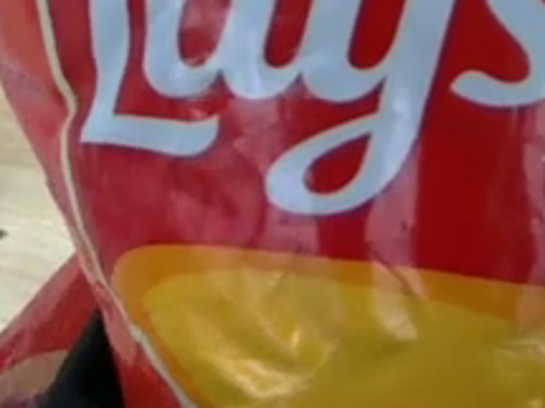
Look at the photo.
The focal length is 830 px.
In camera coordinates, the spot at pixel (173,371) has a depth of 3 inches.
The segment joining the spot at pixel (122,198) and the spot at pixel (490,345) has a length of 1 inch.
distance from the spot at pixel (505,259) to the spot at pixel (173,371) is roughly 1 inch
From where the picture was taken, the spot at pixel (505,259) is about 2 inches away.
